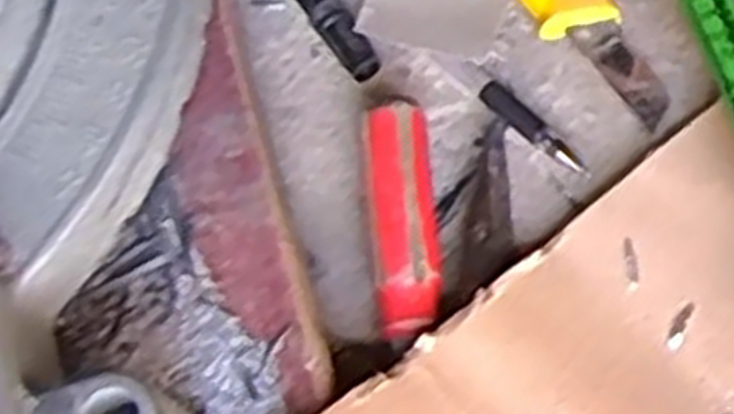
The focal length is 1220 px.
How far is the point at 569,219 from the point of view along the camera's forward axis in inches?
17.65

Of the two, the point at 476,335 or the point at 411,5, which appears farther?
the point at 411,5

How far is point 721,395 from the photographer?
41.8cm

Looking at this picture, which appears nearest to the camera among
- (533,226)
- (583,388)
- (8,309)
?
(8,309)

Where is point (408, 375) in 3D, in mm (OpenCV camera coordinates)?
(14, 56, 403)

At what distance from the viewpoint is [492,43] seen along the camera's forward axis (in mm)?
480

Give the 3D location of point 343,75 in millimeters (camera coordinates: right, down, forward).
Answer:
(-9, -52, 484)

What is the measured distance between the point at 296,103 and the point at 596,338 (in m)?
0.150

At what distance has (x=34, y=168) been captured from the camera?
0.383 metres

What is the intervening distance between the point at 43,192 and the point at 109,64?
0.046m

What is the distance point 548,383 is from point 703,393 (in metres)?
0.057

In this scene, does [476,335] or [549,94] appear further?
[549,94]

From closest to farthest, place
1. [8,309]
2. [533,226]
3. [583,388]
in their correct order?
[8,309] → [583,388] → [533,226]

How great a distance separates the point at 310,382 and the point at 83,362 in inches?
2.92

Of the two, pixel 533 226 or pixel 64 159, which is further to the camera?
pixel 533 226

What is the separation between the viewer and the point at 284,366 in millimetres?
407

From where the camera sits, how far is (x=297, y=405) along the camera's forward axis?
402mm

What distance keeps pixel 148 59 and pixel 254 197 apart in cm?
6.4

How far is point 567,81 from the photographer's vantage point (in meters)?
0.475

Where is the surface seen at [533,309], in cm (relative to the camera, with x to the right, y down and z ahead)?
(5.8, 3.6, 42.3)

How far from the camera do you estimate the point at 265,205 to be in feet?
1.407

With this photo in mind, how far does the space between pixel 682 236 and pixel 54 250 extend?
219 millimetres

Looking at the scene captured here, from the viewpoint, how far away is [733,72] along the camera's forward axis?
43.5 cm
